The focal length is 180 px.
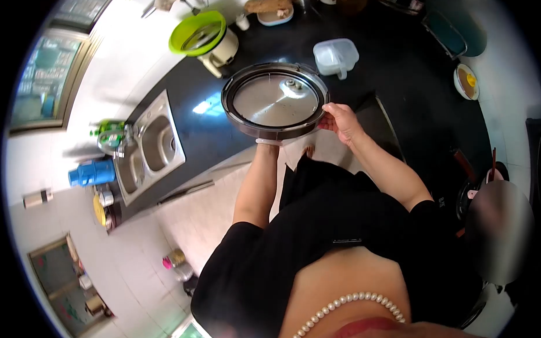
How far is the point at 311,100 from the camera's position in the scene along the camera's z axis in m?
0.43

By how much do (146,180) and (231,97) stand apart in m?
0.72

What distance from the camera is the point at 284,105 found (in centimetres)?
43.2

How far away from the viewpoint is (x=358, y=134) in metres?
0.33

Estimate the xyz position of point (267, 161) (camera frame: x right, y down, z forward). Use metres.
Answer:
(-0.008, -0.017, 0.429)

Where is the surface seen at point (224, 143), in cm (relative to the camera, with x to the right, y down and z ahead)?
(-17.1, -9.3, 64.7)

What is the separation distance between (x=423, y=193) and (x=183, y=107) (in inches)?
33.94

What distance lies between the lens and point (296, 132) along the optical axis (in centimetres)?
38.8

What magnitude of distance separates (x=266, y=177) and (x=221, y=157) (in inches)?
12.56

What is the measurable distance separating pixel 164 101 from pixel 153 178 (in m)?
0.39

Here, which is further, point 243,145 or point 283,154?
point 283,154

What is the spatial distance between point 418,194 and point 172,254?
2.14m

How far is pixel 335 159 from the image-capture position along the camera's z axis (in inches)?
48.69

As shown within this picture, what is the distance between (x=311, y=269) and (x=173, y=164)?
76.4cm

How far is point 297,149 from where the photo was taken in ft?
4.24

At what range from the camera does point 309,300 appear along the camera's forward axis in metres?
0.14

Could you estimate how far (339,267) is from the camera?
16.4cm

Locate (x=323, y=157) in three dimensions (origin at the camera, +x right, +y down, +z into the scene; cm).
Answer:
(38.3, -8.4, 124.8)

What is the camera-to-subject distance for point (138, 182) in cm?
98.0
